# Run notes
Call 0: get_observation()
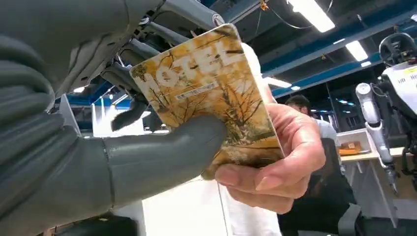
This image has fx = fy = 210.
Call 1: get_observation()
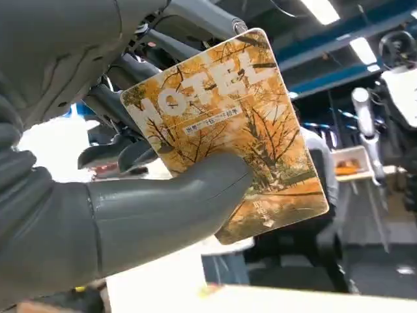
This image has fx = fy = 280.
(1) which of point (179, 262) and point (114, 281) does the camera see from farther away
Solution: Ranking point (179, 262) and point (114, 281) by depth, the farther comes out as point (179, 262).
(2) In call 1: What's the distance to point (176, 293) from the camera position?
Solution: The distance from the camera to point (176, 293) is 21.0 inches.
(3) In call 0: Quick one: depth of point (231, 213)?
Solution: Point (231, 213) lies at roughly 20.0 inches from the camera.
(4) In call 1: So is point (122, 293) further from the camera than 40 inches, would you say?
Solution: no
